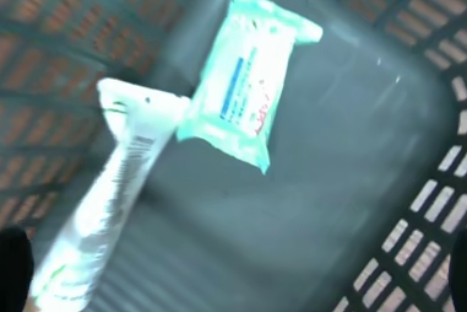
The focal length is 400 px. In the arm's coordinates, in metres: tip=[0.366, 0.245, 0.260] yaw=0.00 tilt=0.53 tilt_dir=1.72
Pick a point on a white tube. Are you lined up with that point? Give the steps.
White tube: pixel (106, 199)
Where the gripper would land: (256, 167)
Error right in the picture ≈ -0.107 m
Error up in the picture ≈ -0.021 m
Picture right, in the arm's axes = (cos(yaw), sin(yaw)) = (cos(0.00), sin(0.00)) = (1.000, 0.000)
Picture up, in the arm's axes = (-sin(yaw), cos(yaw)) = (0.000, 1.000)
Move = error right · picture right + error up · picture up = -0.107 · (1.000, 0.000) + (-0.021) · (0.000, 1.000) = (-0.107, -0.021) m
Target = tip + move = (0.366, 0.245) + (-0.107, -0.021) = (0.259, 0.224) m
Length of the move = √((-0.107)² + (-0.021)²) = 0.109 m
Lined up (within 0.02 m)? 0.109 ≥ 0.02, so no
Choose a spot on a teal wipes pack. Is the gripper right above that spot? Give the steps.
Teal wipes pack: pixel (245, 82)
Where the gripper would land: (256, 167)
Error right in the picture ≈ -0.008 m
Error up in the picture ≈ 0.067 m
Picture right, in the arm's axes = (cos(yaw), sin(yaw)) = (cos(0.00), sin(0.00)) = (1.000, 0.000)
Picture up, in the arm's axes = (-sin(yaw), cos(yaw)) = (0.000, 1.000)
Move = error right · picture right + error up · picture up = -0.008 · (1.000, 0.000) + 0.067 · (0.000, 1.000) = (-0.008, 0.067) m
Target = tip + move = (0.366, 0.245) + (-0.008, 0.067) = (0.358, 0.312) m
Length of the move = √((-0.008)² + 0.067²) = 0.067 m
Lined up (within 0.02 m)? 0.067 ≥ 0.02, so no
